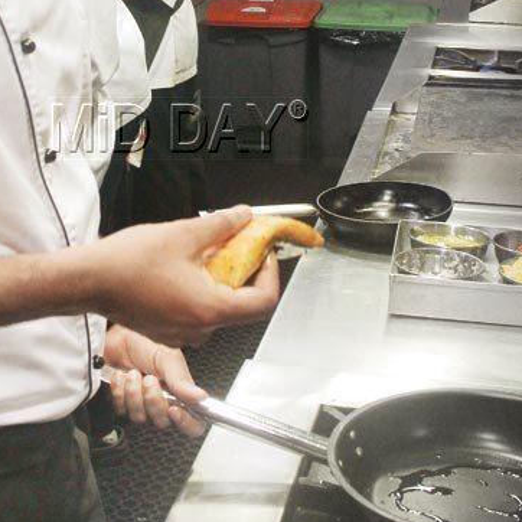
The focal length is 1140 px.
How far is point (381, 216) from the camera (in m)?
2.232
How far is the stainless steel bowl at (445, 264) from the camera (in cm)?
189.1
